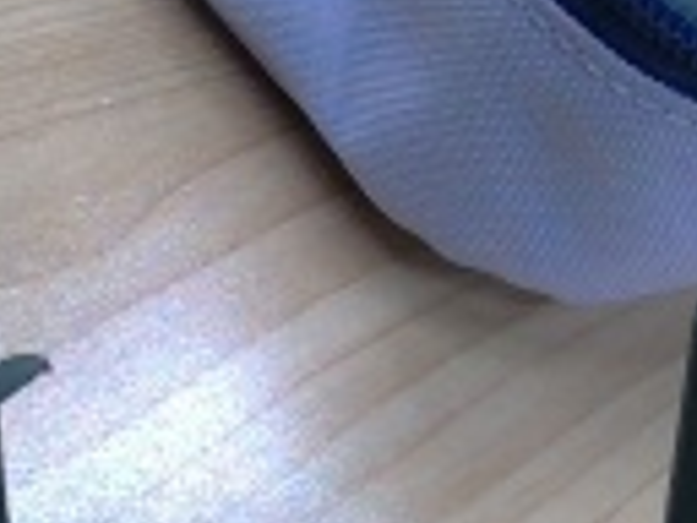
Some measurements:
Input: farther from camera: point (569, 84) or point (525, 373)?
Output: Point (525, 373), I'd say.
Input: Between the pencil case at (530, 100) and point (225, 318), what's the distance?
Output: Around 4.2 cm, point to point.
Input: Could you work out the distance between point (40, 345) and point (569, 84)?
Output: The distance is about 6.2 cm.
Input: From the camera's point of view, is the pencil case at (530, 100) more than 20 cm away? (yes/no)
Output: no
Input: Estimate depth: point (498, 89).
Output: I'd say 13.0 cm.
Input: What is the distance between the camera and point (225, 318)?
Output: Roughly 13.8 cm from the viewpoint.
Input: From point (269, 302), how far is point (525, 373)?
Output: Straight line: 3.4 cm.
